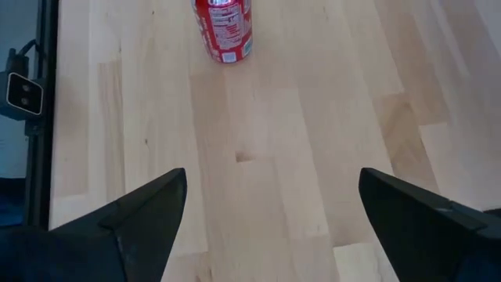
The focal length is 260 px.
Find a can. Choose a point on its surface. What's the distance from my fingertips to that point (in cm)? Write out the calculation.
Where the fingertips would meet: at (275, 185), depth ≈ 10.9 cm
Can: at (225, 29), depth ≈ 28.2 cm
Ahead = object depth − fingertip depth = 28.2 − 10.9 = 17.3 cm
Right of the fingertips ≈ -3.9 cm
Down from the fingertips ≈ -14.3 cm
Straight-line distance = √(ahead² + right² + down²) = √(17.3² + (-3.9)² + (-14.3)²) = 22.8 cm
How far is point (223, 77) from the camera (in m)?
0.35
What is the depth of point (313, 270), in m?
0.28
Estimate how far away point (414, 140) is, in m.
0.32
